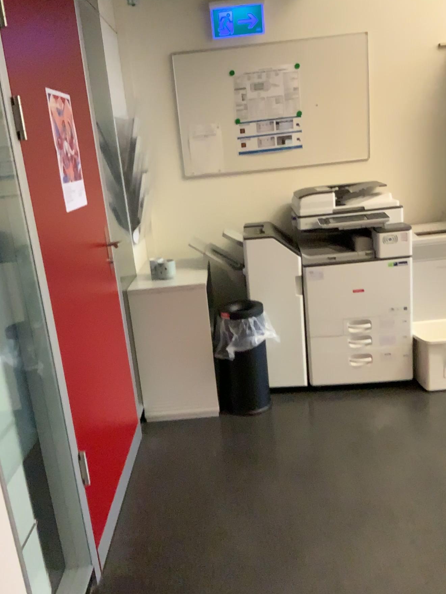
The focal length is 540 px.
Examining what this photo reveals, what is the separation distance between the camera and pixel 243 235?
3.40 metres

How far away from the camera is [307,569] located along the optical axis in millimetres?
1871

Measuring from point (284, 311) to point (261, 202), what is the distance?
2.87ft

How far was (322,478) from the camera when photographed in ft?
7.77

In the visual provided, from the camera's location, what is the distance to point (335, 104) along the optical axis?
3408mm

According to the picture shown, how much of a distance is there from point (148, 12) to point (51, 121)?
179 centimetres

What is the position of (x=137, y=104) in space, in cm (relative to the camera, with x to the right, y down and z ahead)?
(-54, -122, 341)

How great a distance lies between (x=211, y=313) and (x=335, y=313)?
0.74 m

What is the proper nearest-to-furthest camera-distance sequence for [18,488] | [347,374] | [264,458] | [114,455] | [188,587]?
[18,488]
[188,587]
[114,455]
[264,458]
[347,374]

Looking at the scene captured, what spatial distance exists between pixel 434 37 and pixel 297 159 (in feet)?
3.55

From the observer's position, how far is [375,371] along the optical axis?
124 inches

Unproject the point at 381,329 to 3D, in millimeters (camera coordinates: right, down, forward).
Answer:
(890, 181, 3072)

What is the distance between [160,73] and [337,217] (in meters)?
1.43

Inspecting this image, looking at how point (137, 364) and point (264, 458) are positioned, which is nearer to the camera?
point (264, 458)

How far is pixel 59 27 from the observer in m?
2.03

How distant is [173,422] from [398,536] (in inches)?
54.3

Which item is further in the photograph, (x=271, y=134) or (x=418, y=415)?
(x=271, y=134)

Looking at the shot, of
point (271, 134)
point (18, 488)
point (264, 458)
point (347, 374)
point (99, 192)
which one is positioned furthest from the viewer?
point (271, 134)

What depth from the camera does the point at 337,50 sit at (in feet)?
10.9

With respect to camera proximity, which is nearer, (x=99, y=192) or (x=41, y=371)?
(x=41, y=371)

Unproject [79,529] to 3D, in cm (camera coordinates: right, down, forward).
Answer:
(-49, 80, 185)

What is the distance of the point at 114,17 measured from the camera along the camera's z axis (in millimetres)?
3129

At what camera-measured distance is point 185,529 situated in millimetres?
2122
